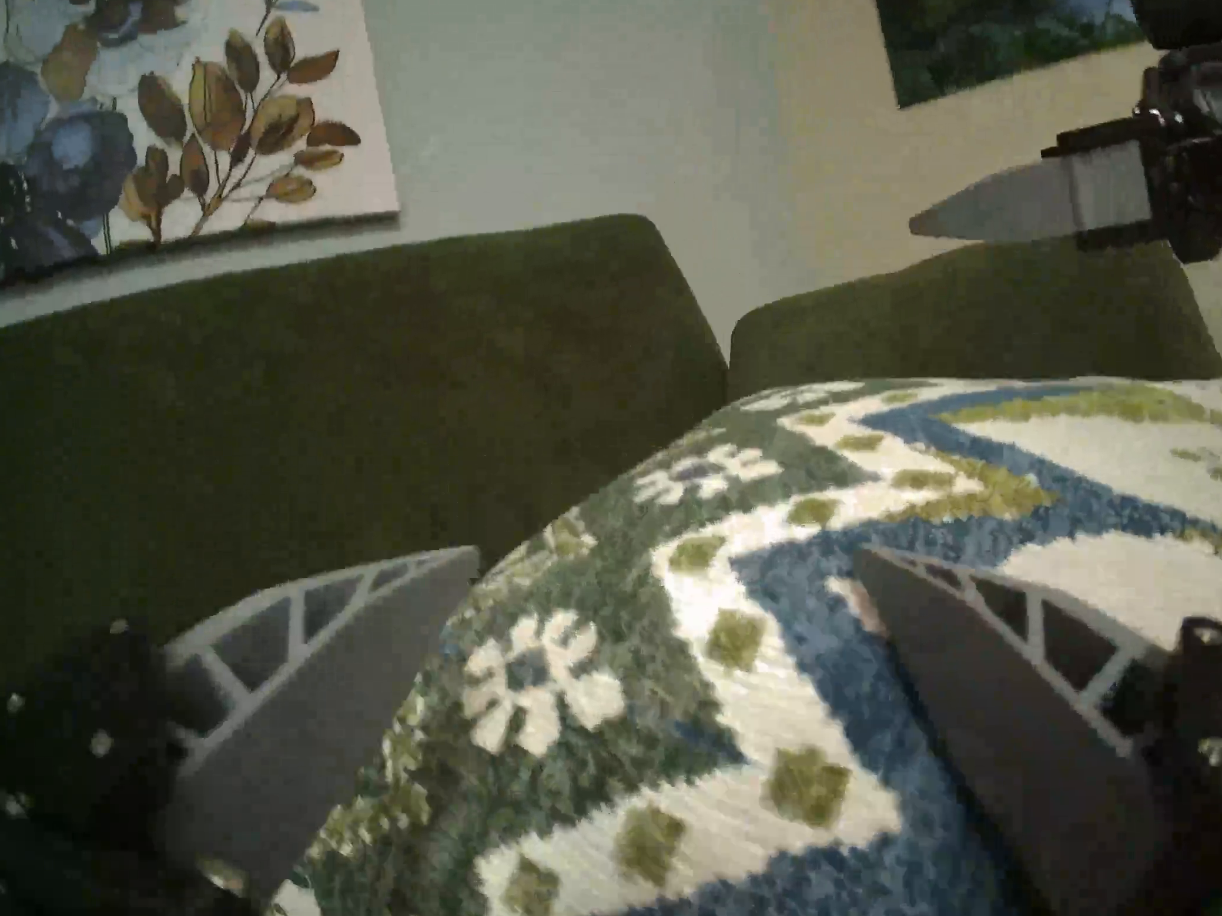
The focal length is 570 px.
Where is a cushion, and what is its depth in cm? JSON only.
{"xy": [996, 308], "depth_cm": 48.8}
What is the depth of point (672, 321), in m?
0.776
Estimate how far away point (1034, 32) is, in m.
1.130
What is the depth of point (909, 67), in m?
1.370
